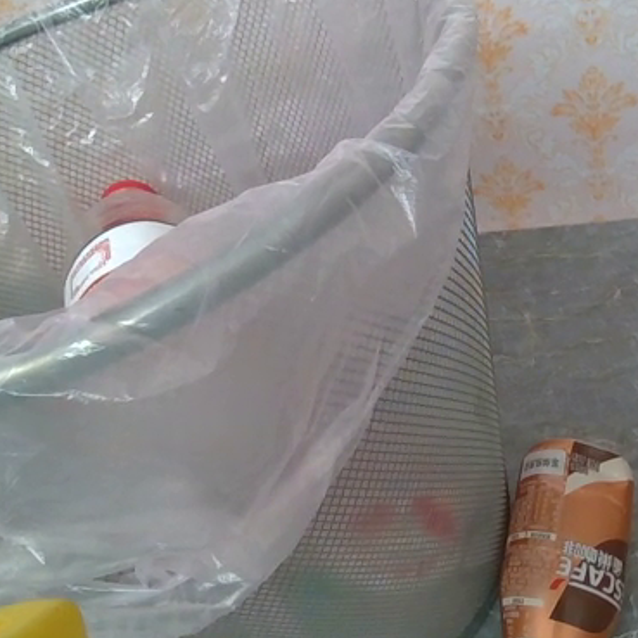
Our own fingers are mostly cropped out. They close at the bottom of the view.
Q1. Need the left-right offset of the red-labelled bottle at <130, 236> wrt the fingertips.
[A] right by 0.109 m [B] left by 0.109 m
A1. [B] left by 0.109 m

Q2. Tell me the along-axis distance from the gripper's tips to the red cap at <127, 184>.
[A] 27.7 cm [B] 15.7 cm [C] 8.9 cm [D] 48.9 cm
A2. [A] 27.7 cm

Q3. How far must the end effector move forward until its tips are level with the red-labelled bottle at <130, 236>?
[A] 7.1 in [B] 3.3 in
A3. [A] 7.1 in

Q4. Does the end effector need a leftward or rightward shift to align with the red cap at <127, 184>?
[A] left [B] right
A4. [A] left

